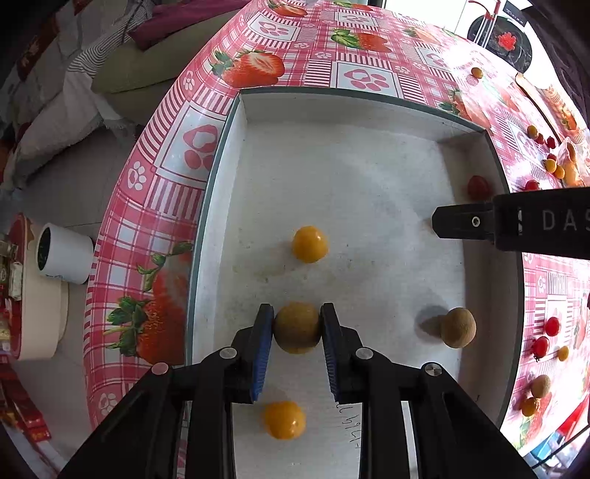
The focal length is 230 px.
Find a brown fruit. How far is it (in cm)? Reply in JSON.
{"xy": [297, 327], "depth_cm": 10.6}
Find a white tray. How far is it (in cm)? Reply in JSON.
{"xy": [229, 206], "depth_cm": 14.8}
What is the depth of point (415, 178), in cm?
14.8
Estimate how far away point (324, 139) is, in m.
0.157
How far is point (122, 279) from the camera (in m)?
0.110
